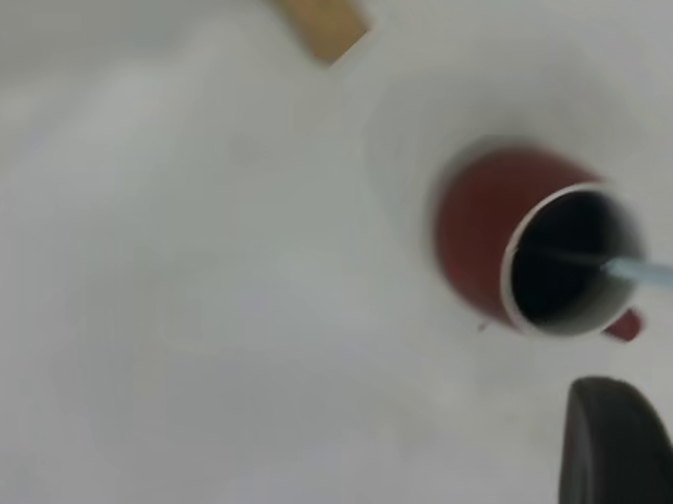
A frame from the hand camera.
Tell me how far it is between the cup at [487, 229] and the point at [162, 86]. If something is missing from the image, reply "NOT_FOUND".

0.175 meters

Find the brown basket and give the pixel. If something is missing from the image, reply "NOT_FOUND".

NOT_FOUND

